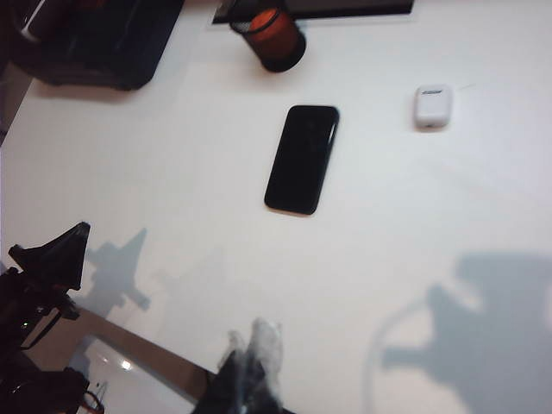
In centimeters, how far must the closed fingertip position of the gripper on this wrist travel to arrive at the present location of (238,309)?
45.8

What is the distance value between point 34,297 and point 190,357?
0.692ft

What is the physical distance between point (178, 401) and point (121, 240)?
0.288 metres

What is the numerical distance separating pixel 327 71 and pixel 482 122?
236 millimetres

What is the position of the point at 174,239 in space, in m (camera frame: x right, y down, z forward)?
(-0.169, 0.054, 0.626)

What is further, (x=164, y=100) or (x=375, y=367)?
(x=164, y=100)

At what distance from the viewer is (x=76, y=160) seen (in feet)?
2.617

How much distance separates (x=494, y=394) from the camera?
1.275 feet

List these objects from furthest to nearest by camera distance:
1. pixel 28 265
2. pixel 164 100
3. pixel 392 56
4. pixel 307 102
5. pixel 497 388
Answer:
pixel 164 100
pixel 307 102
pixel 392 56
pixel 28 265
pixel 497 388

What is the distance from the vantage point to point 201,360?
538 mm

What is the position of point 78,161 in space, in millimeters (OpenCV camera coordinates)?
(-407, -89, 794)

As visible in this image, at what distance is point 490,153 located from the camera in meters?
0.461

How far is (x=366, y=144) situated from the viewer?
1.747 ft

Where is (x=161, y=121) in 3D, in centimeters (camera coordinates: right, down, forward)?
(-22.0, -15.6, 72.5)

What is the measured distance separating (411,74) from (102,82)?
1.959 feet

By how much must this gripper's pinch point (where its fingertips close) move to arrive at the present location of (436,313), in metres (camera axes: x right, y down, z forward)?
(0.180, 0.081, 0.337)

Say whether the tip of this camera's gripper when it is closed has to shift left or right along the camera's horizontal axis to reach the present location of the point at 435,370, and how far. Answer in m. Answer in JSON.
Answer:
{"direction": "right", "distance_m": 0.172}

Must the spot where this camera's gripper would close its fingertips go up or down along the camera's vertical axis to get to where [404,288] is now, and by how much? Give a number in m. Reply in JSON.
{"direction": "down", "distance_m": 0.059}

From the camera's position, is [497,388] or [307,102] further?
[307,102]

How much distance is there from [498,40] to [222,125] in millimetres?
412

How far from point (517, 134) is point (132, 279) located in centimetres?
58.0

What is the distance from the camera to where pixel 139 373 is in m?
0.563

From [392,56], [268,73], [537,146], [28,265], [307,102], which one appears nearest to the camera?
[537,146]

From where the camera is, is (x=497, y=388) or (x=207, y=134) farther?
(x=207, y=134)

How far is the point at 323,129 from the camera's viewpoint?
0.556m

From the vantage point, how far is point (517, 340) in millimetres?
394

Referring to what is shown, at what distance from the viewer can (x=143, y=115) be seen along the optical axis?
0.751 meters
